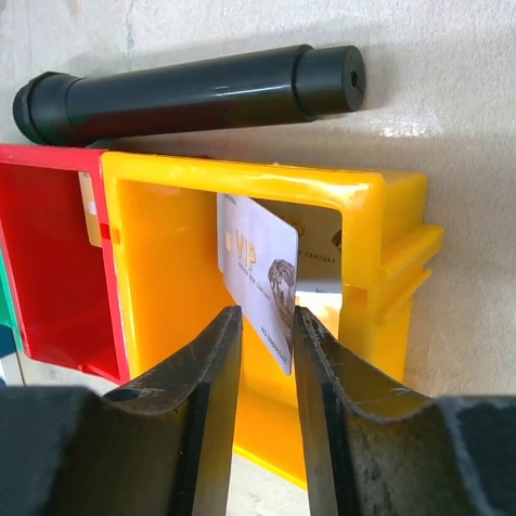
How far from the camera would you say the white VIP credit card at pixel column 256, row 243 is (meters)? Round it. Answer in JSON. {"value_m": 0.16}
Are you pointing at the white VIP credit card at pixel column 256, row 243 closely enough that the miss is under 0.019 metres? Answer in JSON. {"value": true}
